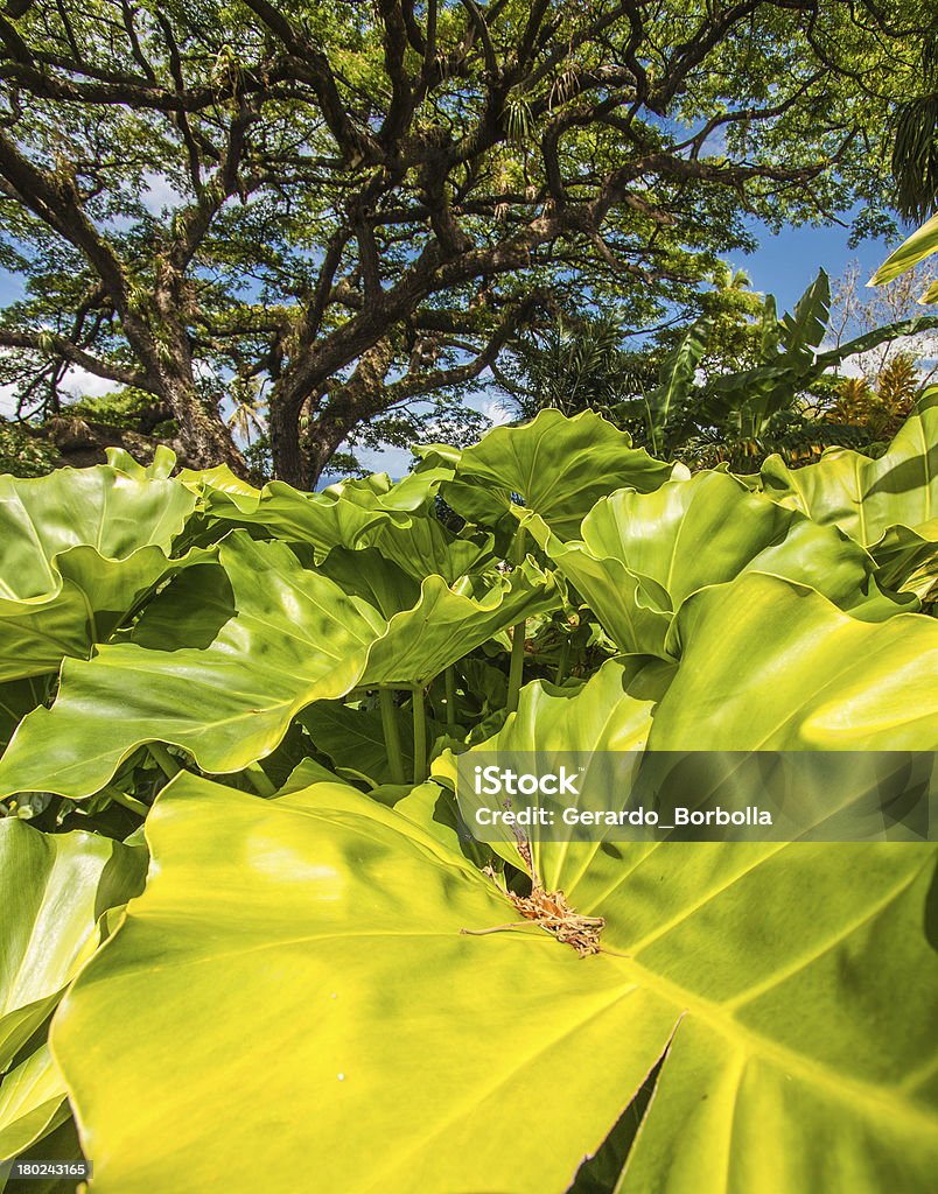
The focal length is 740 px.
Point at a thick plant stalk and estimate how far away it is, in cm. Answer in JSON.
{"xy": [515, 637], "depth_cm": 149.8}
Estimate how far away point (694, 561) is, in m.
1.229
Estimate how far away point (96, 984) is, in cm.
64.1
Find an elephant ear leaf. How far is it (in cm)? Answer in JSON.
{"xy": [555, 465], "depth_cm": 156.6}
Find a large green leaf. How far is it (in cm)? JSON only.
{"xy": [698, 555], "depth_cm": 122.9}
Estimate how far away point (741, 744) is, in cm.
83.4
